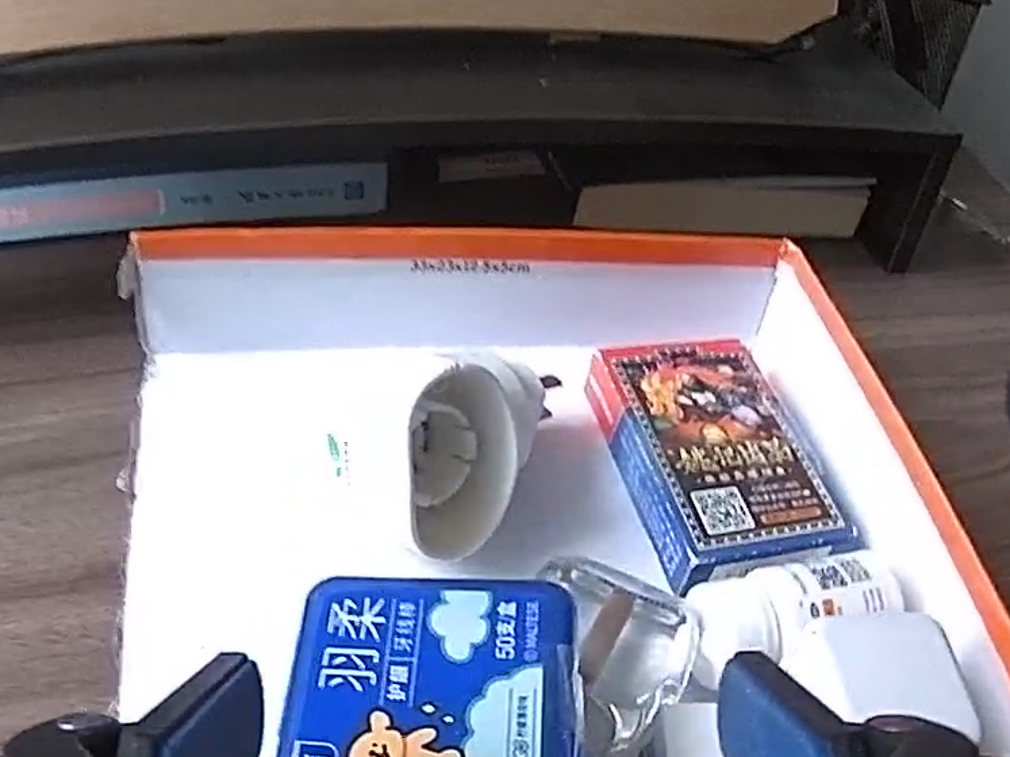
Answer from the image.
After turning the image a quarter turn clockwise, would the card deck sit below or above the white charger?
above

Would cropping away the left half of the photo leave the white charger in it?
yes

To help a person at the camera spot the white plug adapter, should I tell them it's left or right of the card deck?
left

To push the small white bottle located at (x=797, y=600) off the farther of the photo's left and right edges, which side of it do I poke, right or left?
right

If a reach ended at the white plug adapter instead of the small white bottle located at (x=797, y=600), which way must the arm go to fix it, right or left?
right

